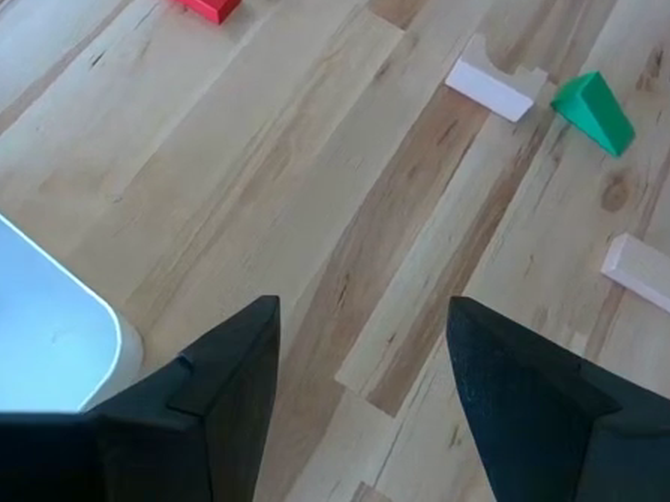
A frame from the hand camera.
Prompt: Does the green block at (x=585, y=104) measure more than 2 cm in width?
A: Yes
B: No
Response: A

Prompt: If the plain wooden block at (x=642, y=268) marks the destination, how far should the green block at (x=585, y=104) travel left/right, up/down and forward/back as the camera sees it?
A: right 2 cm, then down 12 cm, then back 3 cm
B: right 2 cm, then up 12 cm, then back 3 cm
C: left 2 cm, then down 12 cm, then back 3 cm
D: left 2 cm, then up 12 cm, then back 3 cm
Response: A

